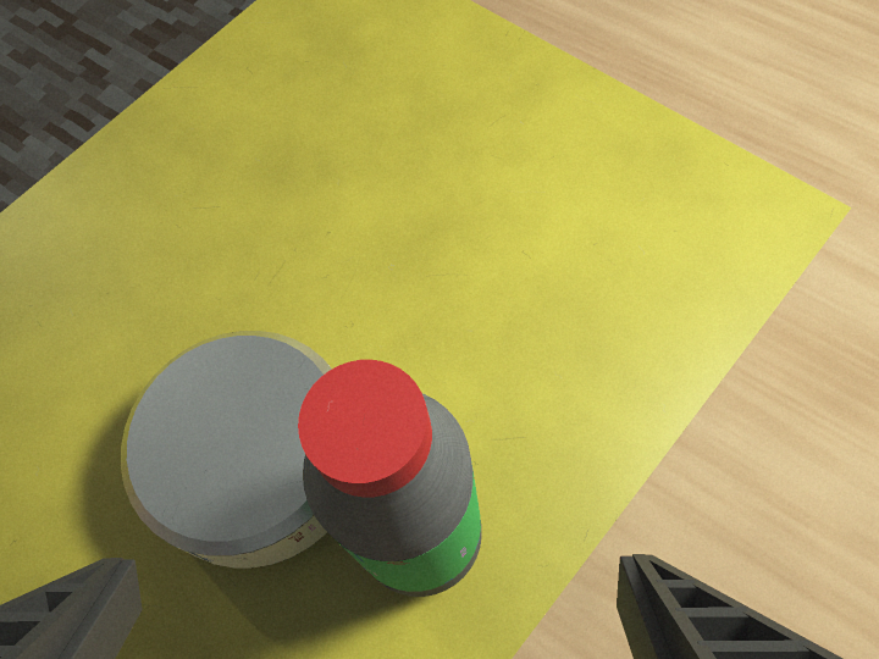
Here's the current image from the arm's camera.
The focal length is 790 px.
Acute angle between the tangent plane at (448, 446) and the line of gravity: 22 degrees
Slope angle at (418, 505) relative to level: 68 degrees
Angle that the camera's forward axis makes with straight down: 26 degrees
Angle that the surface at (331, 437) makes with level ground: 0 degrees
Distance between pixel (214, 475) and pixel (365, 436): 11.9 cm
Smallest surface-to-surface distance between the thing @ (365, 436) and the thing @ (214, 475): 0.5 cm
